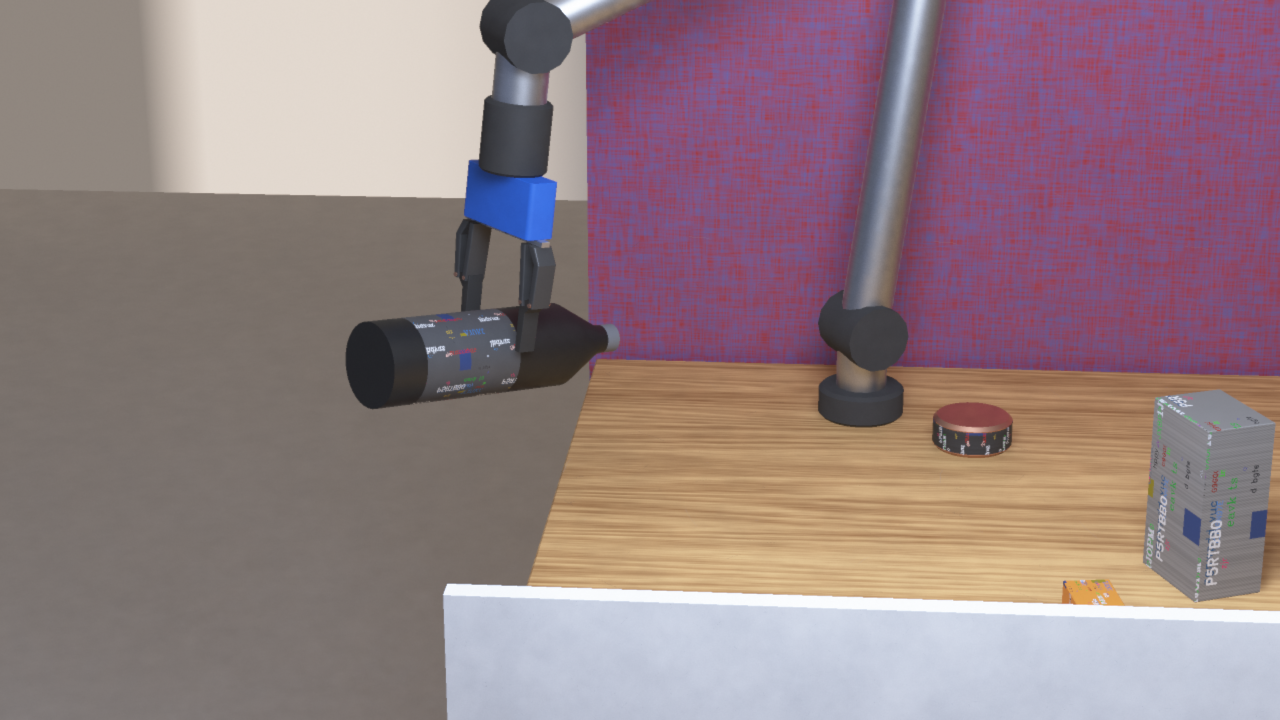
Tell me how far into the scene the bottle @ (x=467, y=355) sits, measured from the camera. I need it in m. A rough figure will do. The depth is 2.4 metres.
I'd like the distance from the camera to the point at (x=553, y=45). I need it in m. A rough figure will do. It's about 2.3 metres away.
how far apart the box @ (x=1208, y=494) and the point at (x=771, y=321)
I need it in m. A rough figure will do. Best guess: 0.8 metres.
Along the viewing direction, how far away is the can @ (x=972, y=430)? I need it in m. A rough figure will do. Estimated at 2.5 metres.
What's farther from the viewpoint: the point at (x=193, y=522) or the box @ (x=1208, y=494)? The point at (x=193, y=522) is more distant.
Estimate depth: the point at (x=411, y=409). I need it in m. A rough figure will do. Close to 5.2 metres.
